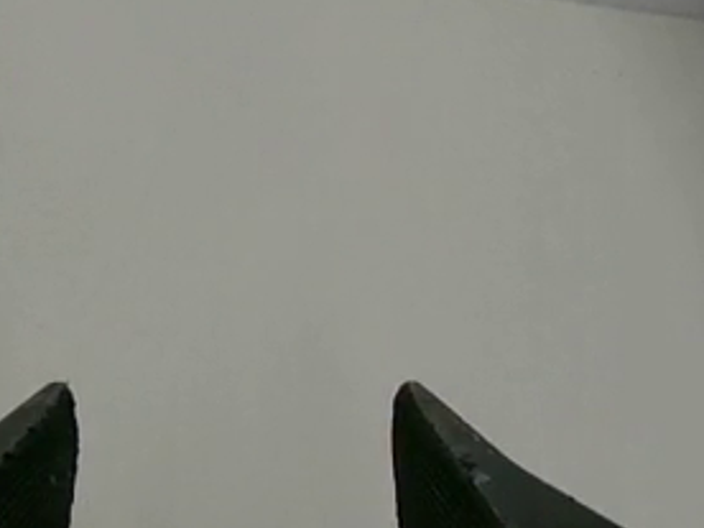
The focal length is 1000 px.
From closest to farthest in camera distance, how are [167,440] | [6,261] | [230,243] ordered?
[167,440], [6,261], [230,243]

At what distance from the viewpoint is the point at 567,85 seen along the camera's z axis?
0.534 m

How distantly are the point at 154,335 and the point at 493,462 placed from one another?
27.2 cm

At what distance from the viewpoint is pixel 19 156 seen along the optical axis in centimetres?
40.2

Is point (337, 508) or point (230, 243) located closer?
point (337, 508)

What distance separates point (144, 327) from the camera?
1.221 feet

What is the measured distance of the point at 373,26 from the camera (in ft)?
1.701

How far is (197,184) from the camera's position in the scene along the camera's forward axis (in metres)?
0.421

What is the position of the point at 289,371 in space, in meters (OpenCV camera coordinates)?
(-0.024, 0.041, 0.379)

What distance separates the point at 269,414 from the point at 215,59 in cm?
18.7

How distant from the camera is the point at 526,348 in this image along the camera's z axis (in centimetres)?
42.0

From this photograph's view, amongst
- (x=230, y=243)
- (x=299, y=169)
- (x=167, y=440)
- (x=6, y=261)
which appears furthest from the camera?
(x=299, y=169)

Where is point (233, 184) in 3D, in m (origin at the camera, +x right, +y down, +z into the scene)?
(-0.051, -0.034, 0.427)

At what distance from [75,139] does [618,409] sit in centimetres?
25.1

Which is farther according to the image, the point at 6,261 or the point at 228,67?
the point at 228,67

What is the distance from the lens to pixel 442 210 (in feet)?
1.486

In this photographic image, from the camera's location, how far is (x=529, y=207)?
18.50 inches

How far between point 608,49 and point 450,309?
221 mm

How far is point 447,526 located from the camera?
0.366 feet

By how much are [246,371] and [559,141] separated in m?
0.217

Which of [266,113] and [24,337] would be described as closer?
[24,337]

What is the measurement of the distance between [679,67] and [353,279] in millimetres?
264

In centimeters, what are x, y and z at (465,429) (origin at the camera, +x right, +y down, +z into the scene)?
(1.4, 2.1, 12.9)
